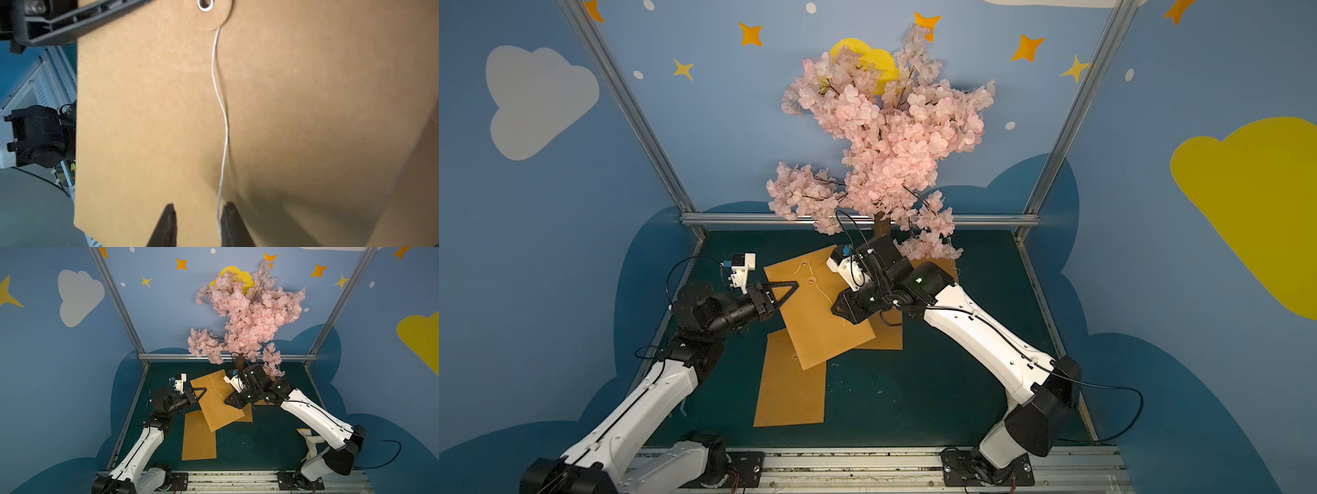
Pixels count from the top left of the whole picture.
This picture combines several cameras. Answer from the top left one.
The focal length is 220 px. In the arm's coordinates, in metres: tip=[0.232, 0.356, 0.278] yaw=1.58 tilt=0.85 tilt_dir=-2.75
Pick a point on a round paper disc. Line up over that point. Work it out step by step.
Round paper disc: pixel (208, 0)
Going straight down, the gripper lands at: (213, 210)
Gap right in the image ~ 0.014 m (measured in the arm's xy plane; from this camera angle, the point appears left of the landing spot)
Gap up in the image ~ 0.084 m
Image right, in the arm's axes = (cos(yaw), sin(yaw)) = (cos(1.58), sin(1.58)) = (-0.009, 1.000)
Image up, in the arm's axes = (-sin(yaw), cos(yaw)) = (-1.000, -0.009)
Move = gap right * image right + gap up * image up = 0.014 * (-0.009, 1.000) + 0.084 * (-1.000, -0.009) = (-0.084, 0.013) m
Target = tip + move = (0.232, 0.356) + (-0.084, 0.013) = (0.148, 0.369) m
Distance to move = sqrt((-0.084)**2 + 0.013**2) = 0.085 m
Already lined up (within 0.02 m)? 0.085 >= 0.02, so no
